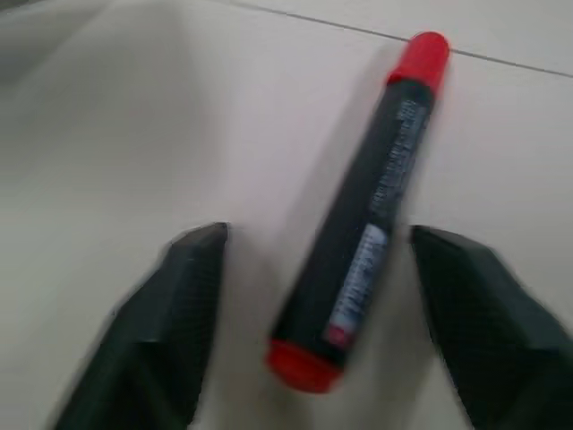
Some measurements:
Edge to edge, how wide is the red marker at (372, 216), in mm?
Maybe 17 mm.

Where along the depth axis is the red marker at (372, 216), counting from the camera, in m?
Approximately 0.090 m.

